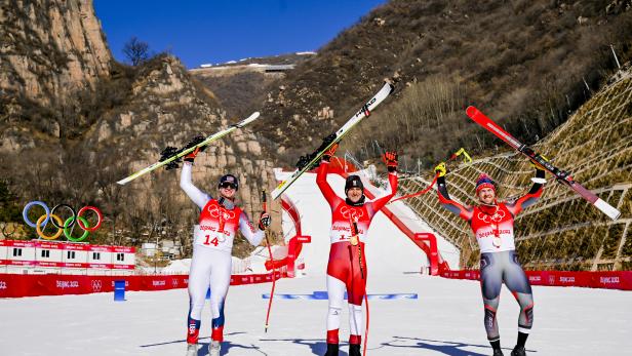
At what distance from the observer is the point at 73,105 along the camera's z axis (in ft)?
213

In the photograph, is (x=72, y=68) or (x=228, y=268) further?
(x=72, y=68)

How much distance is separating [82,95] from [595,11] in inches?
2640

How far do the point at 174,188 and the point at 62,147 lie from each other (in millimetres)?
12802

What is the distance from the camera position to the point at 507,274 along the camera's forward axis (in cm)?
772

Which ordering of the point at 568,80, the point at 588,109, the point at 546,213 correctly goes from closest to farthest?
the point at 546,213 → the point at 588,109 → the point at 568,80

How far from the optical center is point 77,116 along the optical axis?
64.9 metres

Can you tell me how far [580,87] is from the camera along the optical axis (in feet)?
166

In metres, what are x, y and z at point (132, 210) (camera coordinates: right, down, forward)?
(-17.99, 3.22, 57.00)

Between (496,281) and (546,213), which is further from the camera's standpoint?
(546,213)

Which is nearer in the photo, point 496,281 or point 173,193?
point 496,281

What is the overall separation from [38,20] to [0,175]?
2305 cm

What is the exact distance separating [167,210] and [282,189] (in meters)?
47.5

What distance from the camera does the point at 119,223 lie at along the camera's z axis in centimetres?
5581

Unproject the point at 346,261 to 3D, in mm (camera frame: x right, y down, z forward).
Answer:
(389, 1069, 7469)

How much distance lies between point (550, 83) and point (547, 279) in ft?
135

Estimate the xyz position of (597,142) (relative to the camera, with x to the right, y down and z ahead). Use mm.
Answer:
(14496, -1848, 29875)

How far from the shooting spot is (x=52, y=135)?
6162 cm

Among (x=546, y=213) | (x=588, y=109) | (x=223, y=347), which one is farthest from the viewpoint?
(x=588, y=109)

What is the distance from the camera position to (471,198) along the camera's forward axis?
141 ft

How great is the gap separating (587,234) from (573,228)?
3.84ft

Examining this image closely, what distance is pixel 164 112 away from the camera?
222ft

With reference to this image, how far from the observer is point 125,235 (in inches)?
2156
